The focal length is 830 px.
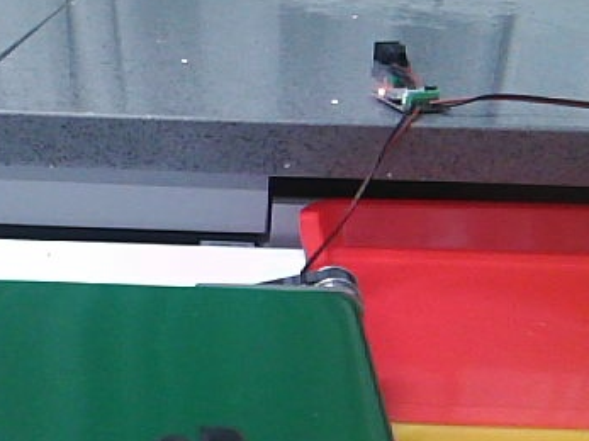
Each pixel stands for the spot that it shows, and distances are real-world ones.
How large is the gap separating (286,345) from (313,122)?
0.242 m

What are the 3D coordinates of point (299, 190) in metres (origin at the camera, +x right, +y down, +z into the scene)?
(0.003, -0.021, 0.593)

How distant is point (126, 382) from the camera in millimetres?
317

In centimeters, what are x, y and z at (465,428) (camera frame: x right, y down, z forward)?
(7.4, 9.1, 37.4)

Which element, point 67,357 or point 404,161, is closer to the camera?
point 67,357

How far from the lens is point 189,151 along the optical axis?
561 millimetres

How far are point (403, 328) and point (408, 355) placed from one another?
30mm

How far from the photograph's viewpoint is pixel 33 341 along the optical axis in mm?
337

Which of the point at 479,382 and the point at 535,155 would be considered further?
the point at 535,155

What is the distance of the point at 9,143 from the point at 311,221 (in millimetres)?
212

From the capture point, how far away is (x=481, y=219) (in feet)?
1.974

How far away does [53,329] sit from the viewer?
0.346 meters

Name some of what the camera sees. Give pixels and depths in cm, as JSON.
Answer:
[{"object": "flat red tray", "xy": [533, 318], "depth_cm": 53.5}]

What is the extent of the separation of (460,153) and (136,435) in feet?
1.139

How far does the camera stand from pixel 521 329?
1.709 ft

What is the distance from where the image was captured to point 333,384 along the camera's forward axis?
32.7 centimetres

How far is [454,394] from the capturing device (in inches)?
17.78

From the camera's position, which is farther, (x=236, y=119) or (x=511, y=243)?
(x=511, y=243)
